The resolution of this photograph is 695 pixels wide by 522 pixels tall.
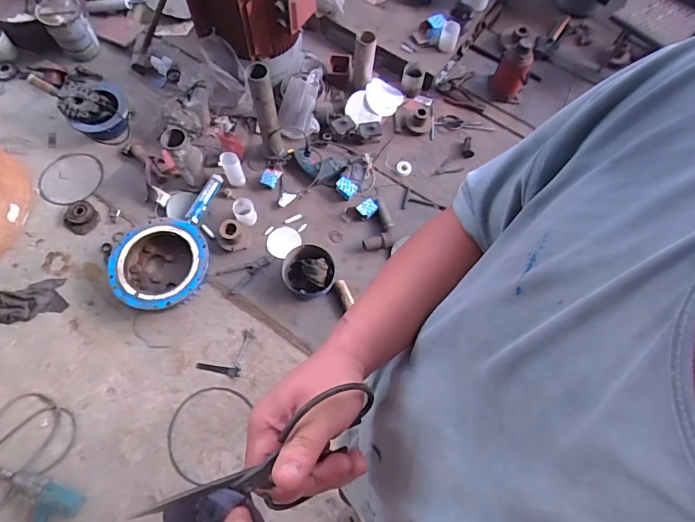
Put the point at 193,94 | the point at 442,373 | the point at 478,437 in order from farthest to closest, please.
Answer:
the point at 193,94
the point at 442,373
the point at 478,437

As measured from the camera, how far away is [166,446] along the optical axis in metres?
1.581

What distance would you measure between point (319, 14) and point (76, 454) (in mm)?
2410

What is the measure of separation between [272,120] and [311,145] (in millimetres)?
305

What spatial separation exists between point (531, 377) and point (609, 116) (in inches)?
7.03

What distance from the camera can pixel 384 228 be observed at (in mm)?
1908

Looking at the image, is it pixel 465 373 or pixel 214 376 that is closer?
pixel 465 373

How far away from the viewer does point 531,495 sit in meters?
0.253

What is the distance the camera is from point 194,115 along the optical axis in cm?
210.9

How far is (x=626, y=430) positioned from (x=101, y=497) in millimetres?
1722

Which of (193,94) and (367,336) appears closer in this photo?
(367,336)

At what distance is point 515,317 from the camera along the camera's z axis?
29.4cm

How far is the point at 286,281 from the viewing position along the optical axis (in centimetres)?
180.5

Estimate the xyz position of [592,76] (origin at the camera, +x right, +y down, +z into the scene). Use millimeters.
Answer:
(1315, -991, 2388)

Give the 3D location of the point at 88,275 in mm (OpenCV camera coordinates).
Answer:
(-1071, 61, 1837)

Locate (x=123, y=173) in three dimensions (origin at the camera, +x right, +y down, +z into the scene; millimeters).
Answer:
(-999, -393, 1986)

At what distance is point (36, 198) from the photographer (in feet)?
6.425

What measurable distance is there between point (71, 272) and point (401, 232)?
1378mm

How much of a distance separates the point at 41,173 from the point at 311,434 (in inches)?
88.07

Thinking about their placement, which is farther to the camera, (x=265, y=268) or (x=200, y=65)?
(x=200, y=65)

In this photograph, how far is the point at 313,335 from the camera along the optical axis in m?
1.747

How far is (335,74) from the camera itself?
2352mm

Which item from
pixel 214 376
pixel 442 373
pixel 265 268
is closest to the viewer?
pixel 442 373
